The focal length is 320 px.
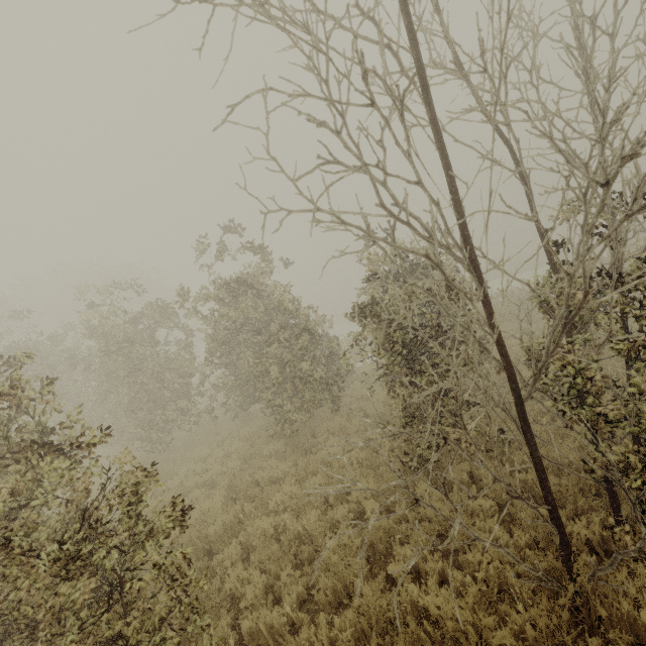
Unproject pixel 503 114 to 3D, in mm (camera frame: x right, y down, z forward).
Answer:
(2434, -2816, 4363)

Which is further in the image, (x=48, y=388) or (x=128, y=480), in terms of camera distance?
(x=48, y=388)

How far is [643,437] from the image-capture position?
13.0ft

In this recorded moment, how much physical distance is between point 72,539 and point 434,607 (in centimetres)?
381

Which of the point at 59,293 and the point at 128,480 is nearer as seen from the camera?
the point at 128,480

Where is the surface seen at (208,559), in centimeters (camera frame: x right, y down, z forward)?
(-234, 483, 660)

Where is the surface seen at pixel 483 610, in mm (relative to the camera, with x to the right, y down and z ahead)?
(1956, 3489, 3924)

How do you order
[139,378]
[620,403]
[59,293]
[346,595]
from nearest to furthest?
[620,403], [346,595], [139,378], [59,293]

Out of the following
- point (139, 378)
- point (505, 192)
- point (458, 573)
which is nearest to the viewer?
point (458, 573)

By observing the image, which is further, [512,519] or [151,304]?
[151,304]

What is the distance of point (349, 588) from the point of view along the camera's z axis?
4816mm

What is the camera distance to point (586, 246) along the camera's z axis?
2.88m

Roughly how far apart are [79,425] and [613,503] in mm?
16974

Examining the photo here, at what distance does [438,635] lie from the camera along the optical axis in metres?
3.88

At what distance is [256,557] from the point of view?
5.77 meters

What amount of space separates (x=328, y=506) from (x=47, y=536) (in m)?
4.53

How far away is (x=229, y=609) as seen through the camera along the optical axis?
5277mm

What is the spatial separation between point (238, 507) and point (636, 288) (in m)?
8.40

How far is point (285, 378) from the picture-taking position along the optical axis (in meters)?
10.9

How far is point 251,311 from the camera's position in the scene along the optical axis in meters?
10.1

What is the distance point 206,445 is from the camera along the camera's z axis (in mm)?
12531
